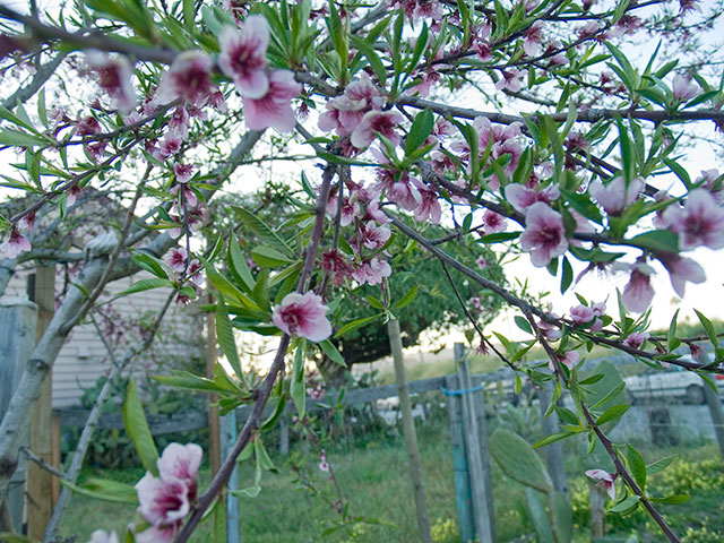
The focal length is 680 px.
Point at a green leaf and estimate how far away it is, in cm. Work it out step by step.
Pixel: (139, 429)
Endpoints: (129, 379), (153, 474)
Size in the image = √((153 - 129)² + (474 - 379)²) = 98 px
Physical size ≈ 7.0 cm
Depth = focal length × physical size / size in the image = 680 × 7.0 / 98 = 48.6 cm
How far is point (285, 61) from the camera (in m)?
0.517
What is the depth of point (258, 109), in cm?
49.3
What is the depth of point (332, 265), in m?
0.576
